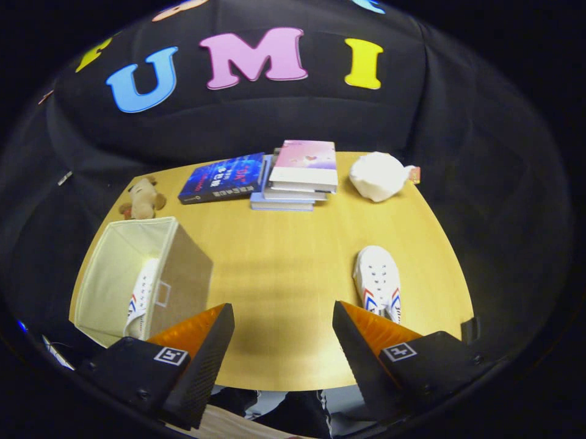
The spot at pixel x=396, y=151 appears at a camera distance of 0.928 metres.
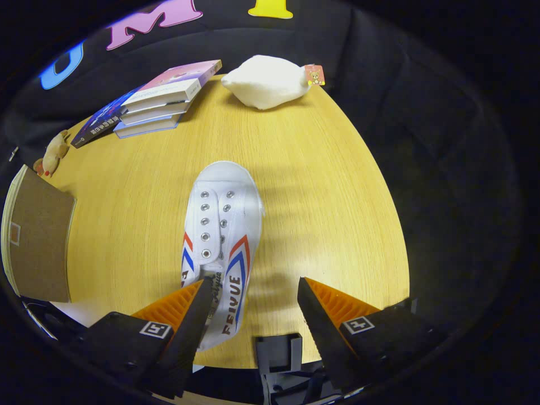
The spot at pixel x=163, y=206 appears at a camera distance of 0.240 metres.
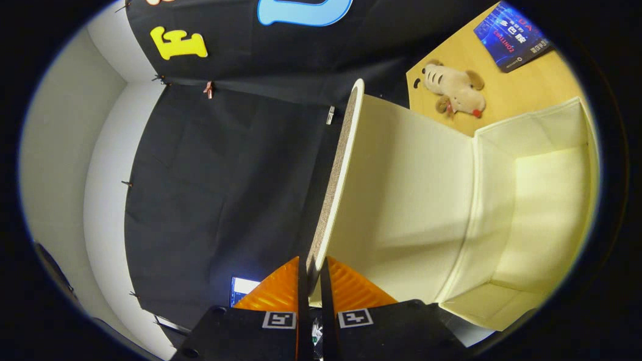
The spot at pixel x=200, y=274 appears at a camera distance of 0.816 metres.
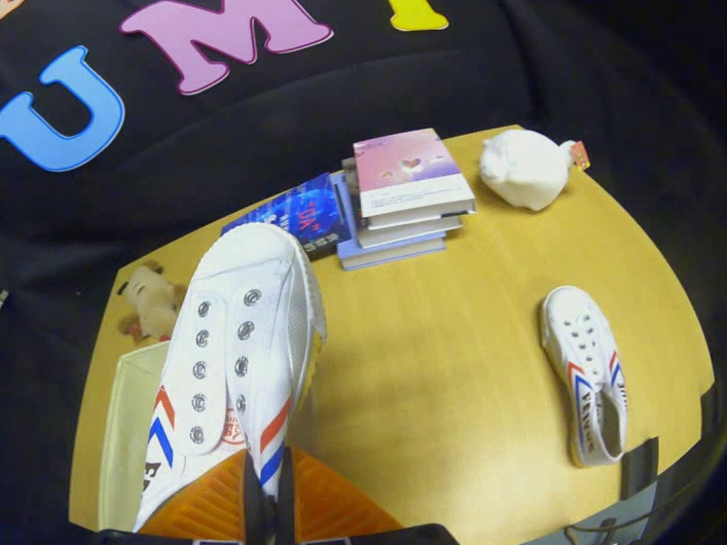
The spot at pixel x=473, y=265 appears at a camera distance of 0.493 metres.
